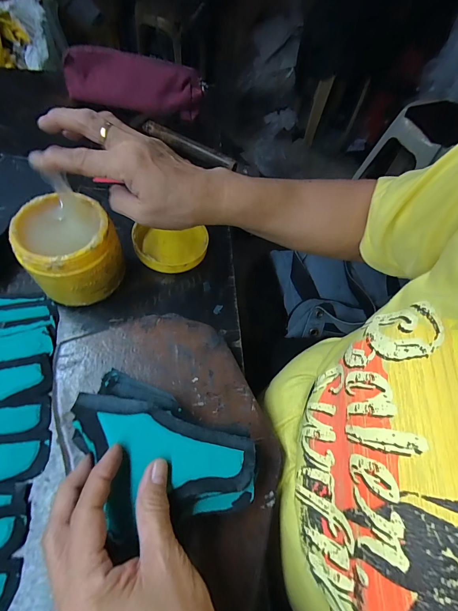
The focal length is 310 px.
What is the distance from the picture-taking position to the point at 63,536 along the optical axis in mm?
185

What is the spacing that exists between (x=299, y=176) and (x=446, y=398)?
1.583m

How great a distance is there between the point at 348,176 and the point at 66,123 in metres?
1.548

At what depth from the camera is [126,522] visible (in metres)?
0.218

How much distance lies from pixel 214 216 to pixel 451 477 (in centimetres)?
24.5

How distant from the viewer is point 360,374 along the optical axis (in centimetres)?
22.1

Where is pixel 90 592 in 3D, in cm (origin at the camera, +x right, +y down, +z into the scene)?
(-7.0, 14.4, 15.6)

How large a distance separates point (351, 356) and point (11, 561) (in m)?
0.307

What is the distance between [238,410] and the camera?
11.63 inches

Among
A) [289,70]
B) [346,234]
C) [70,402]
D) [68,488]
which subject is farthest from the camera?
[289,70]

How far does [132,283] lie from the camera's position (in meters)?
0.376

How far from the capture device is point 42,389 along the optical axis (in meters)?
0.303

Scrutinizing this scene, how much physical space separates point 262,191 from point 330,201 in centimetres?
7.4

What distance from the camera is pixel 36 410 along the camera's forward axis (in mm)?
293

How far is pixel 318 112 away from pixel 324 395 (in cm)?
178.6

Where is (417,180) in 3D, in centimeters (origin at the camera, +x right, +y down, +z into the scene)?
(15.8, -10.4, 25.9)

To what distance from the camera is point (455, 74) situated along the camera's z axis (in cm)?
126.1

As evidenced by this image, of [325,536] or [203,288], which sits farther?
[203,288]

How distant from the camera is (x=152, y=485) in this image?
207 millimetres

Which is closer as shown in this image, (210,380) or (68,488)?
(68,488)

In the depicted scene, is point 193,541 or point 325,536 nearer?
point 325,536

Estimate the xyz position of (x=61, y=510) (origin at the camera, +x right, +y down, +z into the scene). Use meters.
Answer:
(-0.105, 0.128, 0.195)

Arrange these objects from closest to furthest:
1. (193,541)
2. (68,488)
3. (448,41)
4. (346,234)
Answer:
(68,488), (193,541), (346,234), (448,41)
